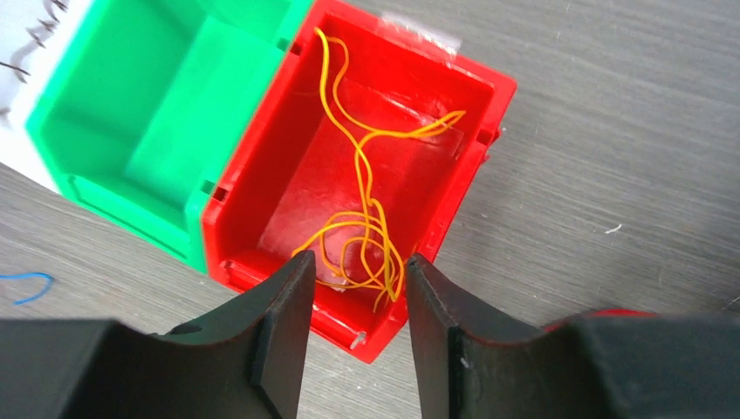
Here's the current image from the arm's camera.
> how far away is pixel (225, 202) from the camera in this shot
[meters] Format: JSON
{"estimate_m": 0.199}
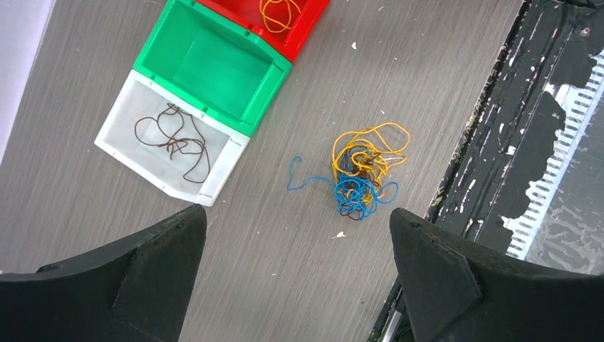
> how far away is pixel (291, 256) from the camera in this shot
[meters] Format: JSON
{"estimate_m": 0.474}
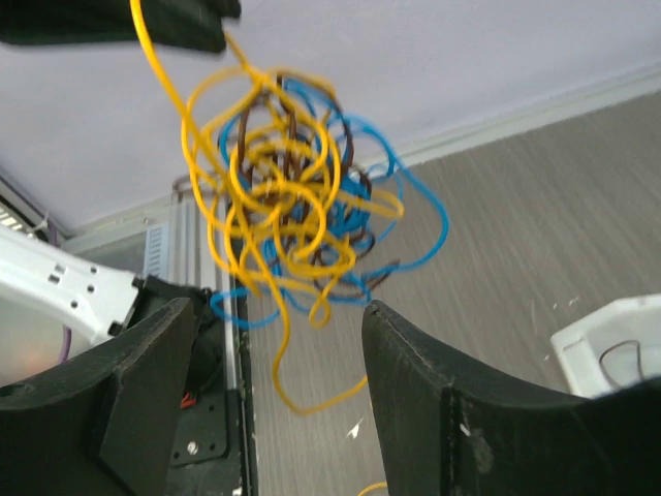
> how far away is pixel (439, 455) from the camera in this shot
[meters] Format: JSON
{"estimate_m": 0.076}
